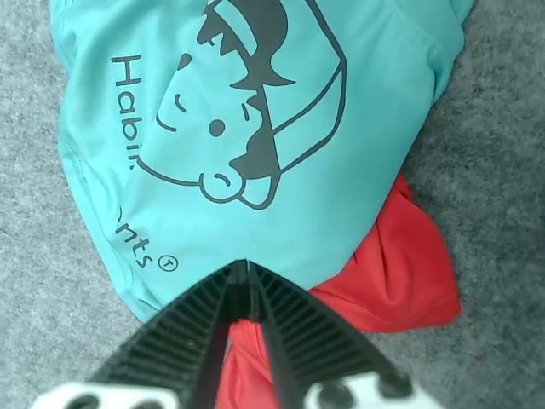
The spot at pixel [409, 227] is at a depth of 21.5 cm.
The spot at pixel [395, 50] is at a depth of 21.1 cm.
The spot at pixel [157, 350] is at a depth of 8.6 cm.
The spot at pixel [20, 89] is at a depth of 25.4 cm.
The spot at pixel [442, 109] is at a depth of 23.9 cm.
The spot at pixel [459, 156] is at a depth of 24.1 cm.
